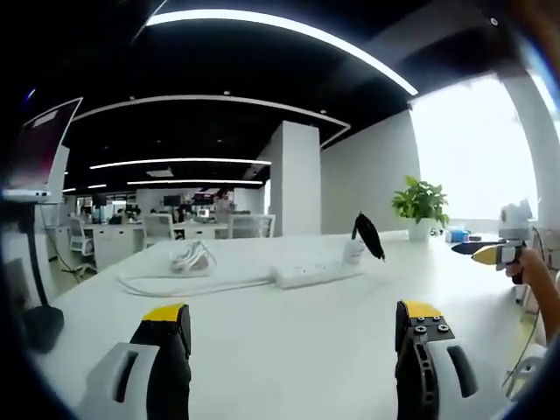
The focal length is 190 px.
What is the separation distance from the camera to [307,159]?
10.207 ft

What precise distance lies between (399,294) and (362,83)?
8.940 ft

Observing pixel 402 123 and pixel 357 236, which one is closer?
pixel 357 236

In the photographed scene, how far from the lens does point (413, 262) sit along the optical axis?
1.414 feet

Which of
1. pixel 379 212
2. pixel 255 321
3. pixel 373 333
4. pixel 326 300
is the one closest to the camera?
pixel 373 333

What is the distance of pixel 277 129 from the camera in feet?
10.558

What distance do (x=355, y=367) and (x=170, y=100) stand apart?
3.335 m

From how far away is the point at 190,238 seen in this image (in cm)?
218.0

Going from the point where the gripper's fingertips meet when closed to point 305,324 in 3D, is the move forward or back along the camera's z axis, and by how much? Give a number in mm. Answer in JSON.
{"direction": "forward", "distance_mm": 74}

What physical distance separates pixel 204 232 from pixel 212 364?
7.845ft

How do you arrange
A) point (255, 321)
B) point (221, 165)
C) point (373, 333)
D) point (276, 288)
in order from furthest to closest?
point (221, 165), point (276, 288), point (255, 321), point (373, 333)

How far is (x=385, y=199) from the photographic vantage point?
8.404ft

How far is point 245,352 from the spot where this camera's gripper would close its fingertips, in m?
0.086

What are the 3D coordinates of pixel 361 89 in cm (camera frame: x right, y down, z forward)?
(105.4, -188.9, 202.1)

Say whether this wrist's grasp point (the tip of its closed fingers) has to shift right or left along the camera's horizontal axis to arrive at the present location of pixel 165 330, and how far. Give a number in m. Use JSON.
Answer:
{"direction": "left", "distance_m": 0.059}

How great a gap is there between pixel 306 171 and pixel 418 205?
2.463 metres

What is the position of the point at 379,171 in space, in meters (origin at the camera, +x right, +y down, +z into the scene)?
(1.449, -0.795, 2.636)

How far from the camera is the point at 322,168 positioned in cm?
410.2

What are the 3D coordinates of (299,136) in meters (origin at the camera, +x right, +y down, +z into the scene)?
(0.195, -1.487, 3.046)

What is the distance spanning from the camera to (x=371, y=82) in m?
1.823

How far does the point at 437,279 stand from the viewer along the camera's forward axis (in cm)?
28.1

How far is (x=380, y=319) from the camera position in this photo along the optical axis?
189mm

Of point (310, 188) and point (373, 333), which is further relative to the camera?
point (310, 188)

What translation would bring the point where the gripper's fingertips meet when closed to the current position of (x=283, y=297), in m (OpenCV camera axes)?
(-0.006, 0.072, 0.151)

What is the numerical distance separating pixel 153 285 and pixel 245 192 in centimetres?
547.5

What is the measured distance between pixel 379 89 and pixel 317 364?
299.7 centimetres

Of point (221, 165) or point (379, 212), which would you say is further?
point (221, 165)
